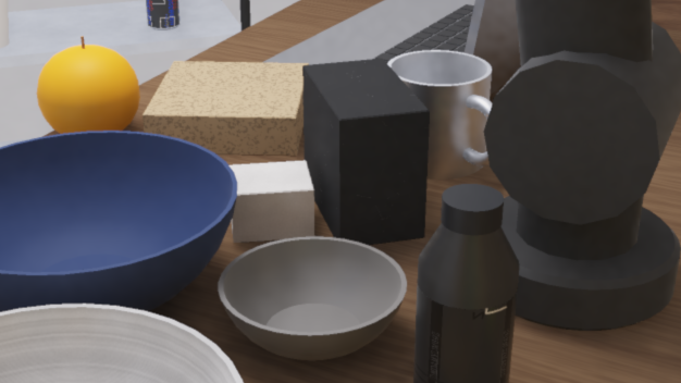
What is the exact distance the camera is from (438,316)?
1.710 feet

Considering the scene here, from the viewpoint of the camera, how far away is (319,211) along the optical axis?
2.493 feet

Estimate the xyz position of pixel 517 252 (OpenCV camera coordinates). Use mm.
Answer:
(107, 37, 636)

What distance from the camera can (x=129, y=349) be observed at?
537mm

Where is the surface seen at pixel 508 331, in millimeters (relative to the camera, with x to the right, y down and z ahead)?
(85, 70, 530)

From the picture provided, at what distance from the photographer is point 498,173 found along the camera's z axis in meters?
0.607

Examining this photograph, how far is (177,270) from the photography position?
585mm

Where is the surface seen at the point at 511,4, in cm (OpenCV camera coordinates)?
(14.5, -15.8, 90.1)

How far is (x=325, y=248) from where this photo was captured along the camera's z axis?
0.649 meters

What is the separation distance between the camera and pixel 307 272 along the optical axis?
0.649 meters

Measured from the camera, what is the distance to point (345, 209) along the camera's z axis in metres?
0.698

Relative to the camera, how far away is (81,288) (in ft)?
1.828
